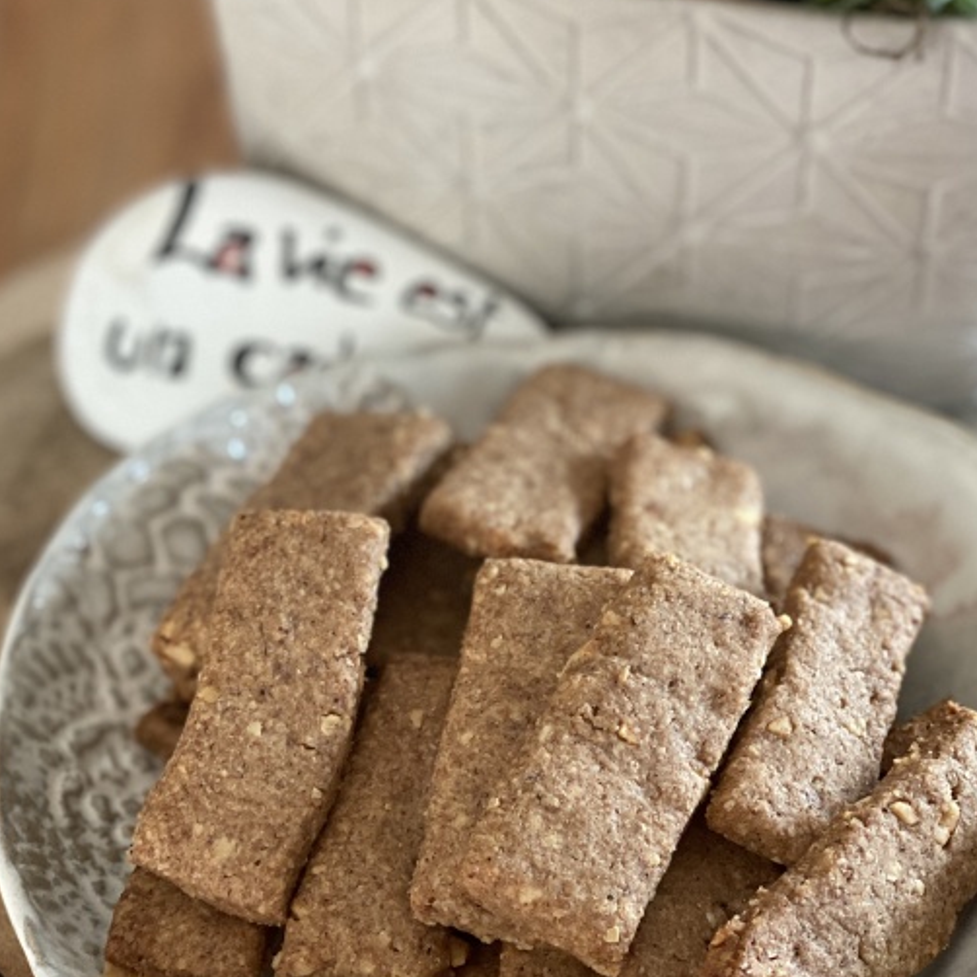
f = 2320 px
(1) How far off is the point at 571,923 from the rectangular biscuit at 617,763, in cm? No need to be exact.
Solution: Around 3 centimetres
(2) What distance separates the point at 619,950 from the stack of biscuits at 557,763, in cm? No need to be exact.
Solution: Around 3 centimetres
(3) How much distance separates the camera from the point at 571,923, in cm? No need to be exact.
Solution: Around 35 centimetres
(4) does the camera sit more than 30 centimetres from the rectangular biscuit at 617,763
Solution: Yes
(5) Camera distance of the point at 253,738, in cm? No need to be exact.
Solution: Around 37 centimetres
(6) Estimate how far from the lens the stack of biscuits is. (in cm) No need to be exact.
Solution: Around 36 centimetres
